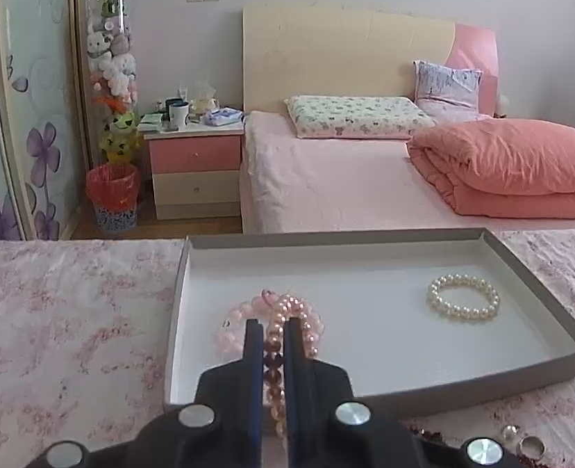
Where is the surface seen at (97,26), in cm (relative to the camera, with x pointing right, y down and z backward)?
(-90.1, -99.2, -172.0)

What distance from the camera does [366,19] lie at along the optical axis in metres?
2.00

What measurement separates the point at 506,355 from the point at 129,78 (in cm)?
202.9

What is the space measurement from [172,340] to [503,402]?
0.803 feet

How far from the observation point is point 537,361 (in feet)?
0.98

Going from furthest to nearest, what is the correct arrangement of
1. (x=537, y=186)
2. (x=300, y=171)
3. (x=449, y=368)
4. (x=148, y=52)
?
(x=148, y=52) → (x=300, y=171) → (x=537, y=186) → (x=449, y=368)

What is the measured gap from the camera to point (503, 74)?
2.28 m

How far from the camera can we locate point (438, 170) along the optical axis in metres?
1.44

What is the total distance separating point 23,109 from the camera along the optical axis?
1.37 m

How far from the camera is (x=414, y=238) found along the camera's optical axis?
436mm

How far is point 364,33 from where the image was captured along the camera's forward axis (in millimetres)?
2031

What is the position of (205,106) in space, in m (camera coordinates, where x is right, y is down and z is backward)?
(-0.405, -0.632, -2.020)

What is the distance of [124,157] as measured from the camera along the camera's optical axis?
2.00 m

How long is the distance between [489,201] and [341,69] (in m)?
1.22

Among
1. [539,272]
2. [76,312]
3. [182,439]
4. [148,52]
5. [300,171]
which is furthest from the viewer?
[148,52]

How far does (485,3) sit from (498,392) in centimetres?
253.9

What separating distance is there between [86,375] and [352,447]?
0.27m

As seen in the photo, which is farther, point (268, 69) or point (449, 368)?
point (268, 69)

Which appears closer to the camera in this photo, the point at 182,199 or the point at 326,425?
the point at 326,425

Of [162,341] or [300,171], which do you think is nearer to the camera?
[162,341]

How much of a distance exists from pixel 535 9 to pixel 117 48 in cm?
246.7

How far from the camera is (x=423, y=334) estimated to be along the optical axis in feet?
1.10

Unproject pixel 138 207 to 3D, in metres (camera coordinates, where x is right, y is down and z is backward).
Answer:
(-0.764, -0.135, -2.099)
